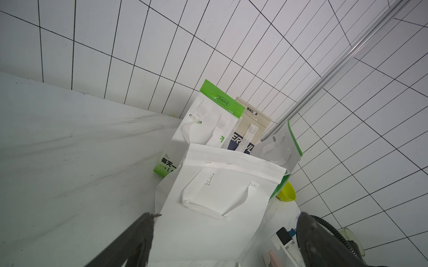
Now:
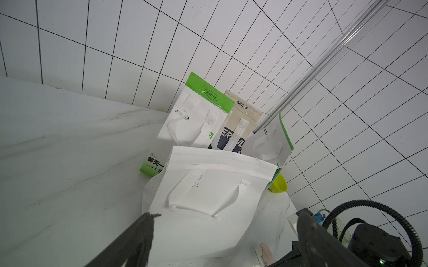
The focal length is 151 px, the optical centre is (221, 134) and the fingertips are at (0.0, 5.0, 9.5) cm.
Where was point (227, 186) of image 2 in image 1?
[237, 186]
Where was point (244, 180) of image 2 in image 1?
[254, 182]
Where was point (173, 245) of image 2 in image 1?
[184, 243]
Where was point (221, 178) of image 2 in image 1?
[231, 178]
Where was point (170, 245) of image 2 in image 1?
[181, 242]
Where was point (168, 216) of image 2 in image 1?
[181, 212]
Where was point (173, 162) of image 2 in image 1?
[189, 159]
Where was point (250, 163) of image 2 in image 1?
[259, 165]
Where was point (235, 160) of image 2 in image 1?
[245, 161]
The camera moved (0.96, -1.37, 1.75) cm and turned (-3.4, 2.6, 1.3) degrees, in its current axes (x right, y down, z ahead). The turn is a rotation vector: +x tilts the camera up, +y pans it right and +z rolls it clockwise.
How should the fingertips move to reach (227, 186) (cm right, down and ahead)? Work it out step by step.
Same point in image 1: (237, 186)
Lens distortion: small
Corrected for the turn = (237, 186) rotated by (3.4, -2.6, -1.3) degrees = (231, 176)
Disparity in y = 176 − 186 = -10 px
Pixels from centre = 176 − 134 = 42 px
Depth = (focal length × move down − pixels from centre × move ahead) / disparity = (151 × (-1.37) − 42 × 1.75) / (-10) = (-206.87 − 73.5) / (-10) = -280.37 / (-10) = 28.0 cm
Right of the camera ≈ 1.2 cm
Down from the camera ≈ 9.1 cm
From the fingertips = (right, down, depth) − fingertips = (1.2, 9.1, 28.0) − (0.0, 5.0, 9.5) = (1.2, 4.1, 18.5) cm
Between the fingers? no
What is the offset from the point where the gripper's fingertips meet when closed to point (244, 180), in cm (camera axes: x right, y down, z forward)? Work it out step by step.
Same point in image 1: (254, 182)
Lens distortion: small
Corrected for the turn = (254, 182) rotated by (3.4, -2.6, -1.3) degrees = (247, 171)
Disparity in y = 171 − 180 = -9 px, too small to triangulate
Estimated depth ≈ 30.3 cm
Right of the camera ≈ 4.8 cm
Down from the camera ≈ 8.8 cm
From the fingertips = (right, down, depth) − fingertips = (4.8, 8.8, 30.3) − (0.0, 5.0, 9.5) = (4.8, 3.8, 20.8) cm
Between the fingers? no
